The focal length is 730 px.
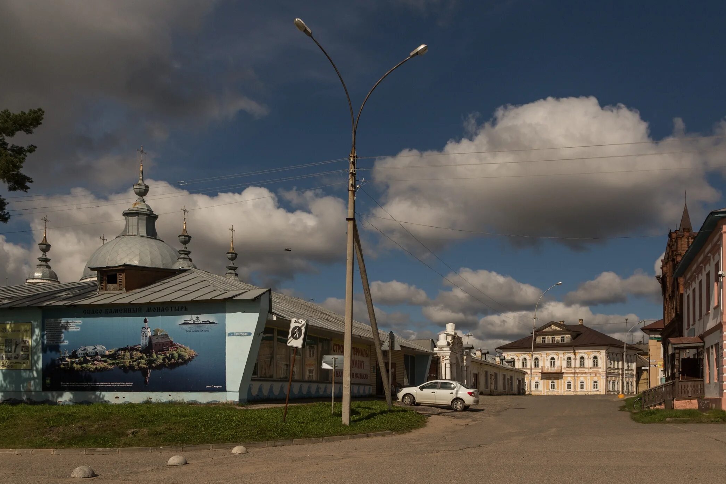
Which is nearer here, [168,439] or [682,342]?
[168,439]

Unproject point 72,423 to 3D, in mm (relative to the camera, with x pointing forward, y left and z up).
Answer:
(17271, 6768, -4235)

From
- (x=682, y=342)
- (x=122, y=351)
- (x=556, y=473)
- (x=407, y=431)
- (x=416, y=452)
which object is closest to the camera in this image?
(x=556, y=473)

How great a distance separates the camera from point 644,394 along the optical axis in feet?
102

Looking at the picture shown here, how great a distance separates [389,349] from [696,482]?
19.0m

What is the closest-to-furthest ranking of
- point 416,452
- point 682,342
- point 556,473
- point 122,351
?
point 556,473, point 416,452, point 122,351, point 682,342

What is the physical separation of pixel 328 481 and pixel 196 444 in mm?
6511

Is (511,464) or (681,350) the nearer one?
(511,464)

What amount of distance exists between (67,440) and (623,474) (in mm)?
11512

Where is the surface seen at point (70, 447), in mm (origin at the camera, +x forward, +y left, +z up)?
(15401, 6080, -4278)

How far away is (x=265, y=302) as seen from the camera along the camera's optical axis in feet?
76.6

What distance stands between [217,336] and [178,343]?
147 cm

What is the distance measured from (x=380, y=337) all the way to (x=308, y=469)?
26.2 metres

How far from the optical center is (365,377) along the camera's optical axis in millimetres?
37157

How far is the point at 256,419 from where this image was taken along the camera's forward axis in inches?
745

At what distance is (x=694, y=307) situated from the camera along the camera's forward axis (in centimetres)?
3422

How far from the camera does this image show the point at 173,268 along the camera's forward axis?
33.3m

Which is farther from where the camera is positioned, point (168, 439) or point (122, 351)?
point (122, 351)

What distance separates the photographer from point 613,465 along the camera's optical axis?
11456 mm

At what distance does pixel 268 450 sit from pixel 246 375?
26.0ft

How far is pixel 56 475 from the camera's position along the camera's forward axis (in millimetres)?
11559

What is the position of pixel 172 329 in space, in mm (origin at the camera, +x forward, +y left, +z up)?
(24031, 6205, -2847)

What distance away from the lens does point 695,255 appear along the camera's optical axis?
3263cm
